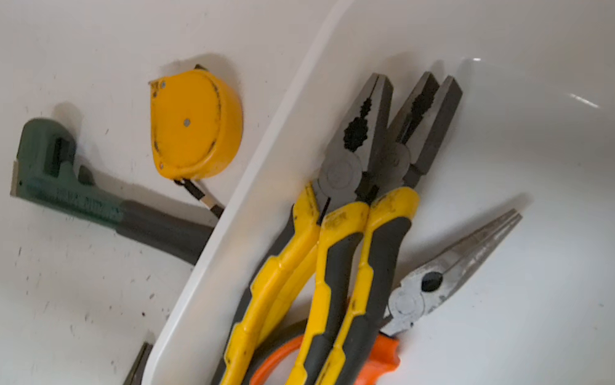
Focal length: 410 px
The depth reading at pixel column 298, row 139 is 185 mm.
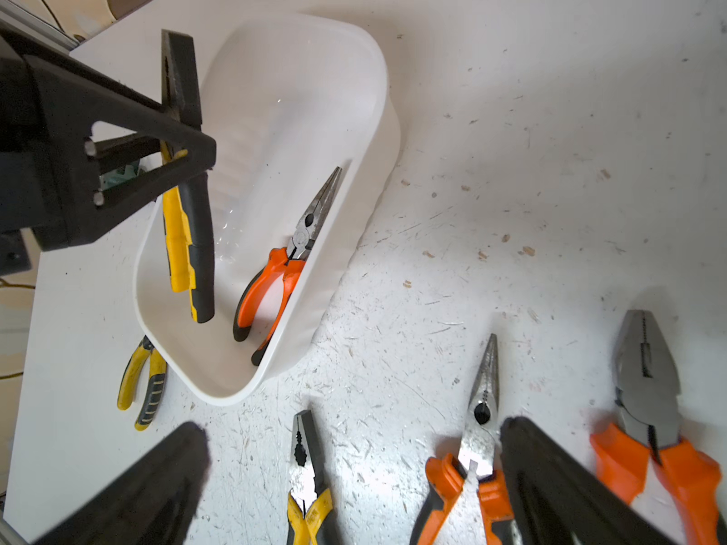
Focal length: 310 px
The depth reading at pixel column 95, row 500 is 61 mm.
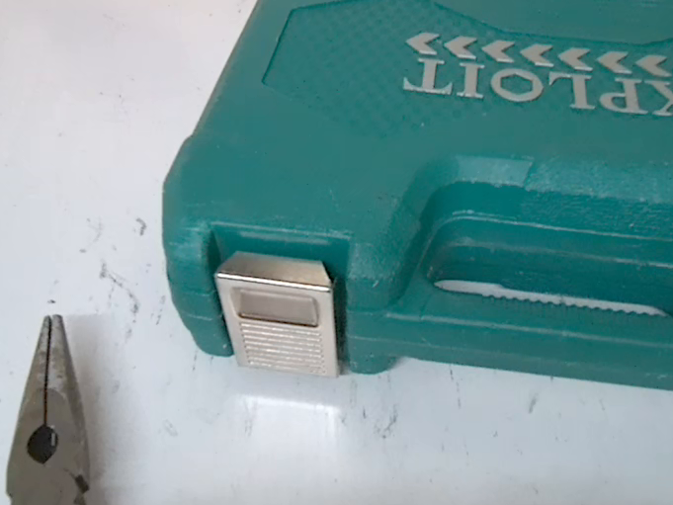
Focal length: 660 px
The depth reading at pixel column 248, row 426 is 200 mm.
